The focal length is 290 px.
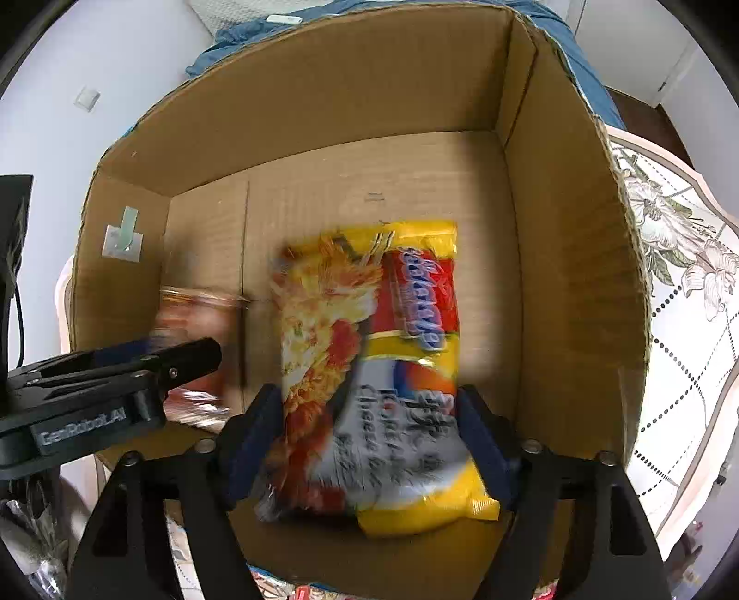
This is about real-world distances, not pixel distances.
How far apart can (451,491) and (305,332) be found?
0.310 feet

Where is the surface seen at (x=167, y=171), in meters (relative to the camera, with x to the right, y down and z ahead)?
(-0.181, -0.126, 0.187)

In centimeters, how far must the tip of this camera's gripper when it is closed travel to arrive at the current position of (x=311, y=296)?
5.2

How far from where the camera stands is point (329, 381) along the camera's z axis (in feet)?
0.384

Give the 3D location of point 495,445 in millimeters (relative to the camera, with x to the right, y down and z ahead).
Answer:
(37, 39, 71)

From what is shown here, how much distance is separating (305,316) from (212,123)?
6.19 inches

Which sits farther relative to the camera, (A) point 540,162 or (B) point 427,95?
(B) point 427,95

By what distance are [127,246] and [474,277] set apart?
293 mm

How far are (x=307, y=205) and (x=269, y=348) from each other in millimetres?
105

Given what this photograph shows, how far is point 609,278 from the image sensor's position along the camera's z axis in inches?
2.71

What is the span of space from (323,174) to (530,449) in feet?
0.667

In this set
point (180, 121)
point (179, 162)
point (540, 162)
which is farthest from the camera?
point (179, 162)

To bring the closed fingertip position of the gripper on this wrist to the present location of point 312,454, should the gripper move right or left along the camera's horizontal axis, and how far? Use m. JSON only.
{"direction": "left", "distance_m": 0.024}

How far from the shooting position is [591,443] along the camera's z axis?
0.230ft

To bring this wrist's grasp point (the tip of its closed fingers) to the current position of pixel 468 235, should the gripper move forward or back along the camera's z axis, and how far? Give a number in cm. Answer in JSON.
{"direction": "forward", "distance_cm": 3.4}

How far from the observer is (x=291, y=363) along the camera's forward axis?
12.7 centimetres

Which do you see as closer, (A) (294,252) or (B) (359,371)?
(B) (359,371)

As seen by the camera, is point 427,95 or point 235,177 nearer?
point 427,95

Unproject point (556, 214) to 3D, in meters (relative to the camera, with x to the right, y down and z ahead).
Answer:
(0.083, -0.043, 0.102)

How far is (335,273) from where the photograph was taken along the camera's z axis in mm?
134

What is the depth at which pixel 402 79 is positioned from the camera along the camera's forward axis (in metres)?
0.124

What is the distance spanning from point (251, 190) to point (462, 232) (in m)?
0.166

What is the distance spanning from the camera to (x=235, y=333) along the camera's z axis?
0.609ft

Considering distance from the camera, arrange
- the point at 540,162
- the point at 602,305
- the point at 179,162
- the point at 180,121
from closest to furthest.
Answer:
1. the point at 602,305
2. the point at 540,162
3. the point at 180,121
4. the point at 179,162

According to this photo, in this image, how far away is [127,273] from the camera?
0.195 m

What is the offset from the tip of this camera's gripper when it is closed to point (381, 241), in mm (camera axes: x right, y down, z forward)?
(5, -70, 4)

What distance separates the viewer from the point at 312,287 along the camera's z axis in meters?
0.136
